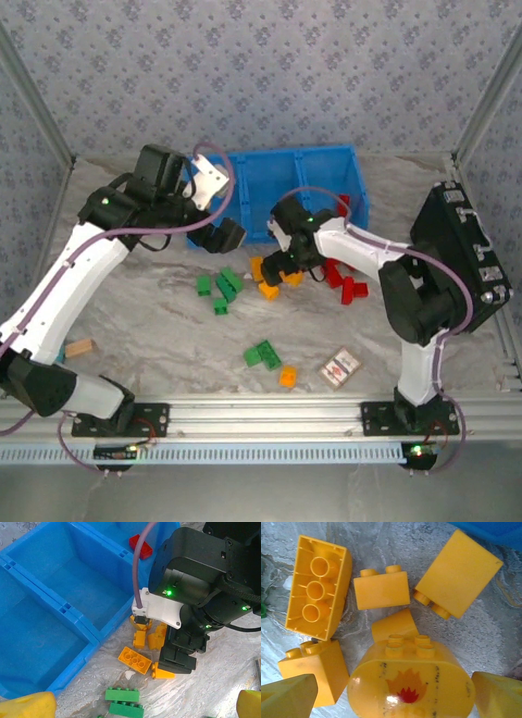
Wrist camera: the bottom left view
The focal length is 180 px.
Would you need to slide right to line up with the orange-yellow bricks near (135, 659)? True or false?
false
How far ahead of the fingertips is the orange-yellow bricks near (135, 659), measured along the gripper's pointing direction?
24.7 centimeters
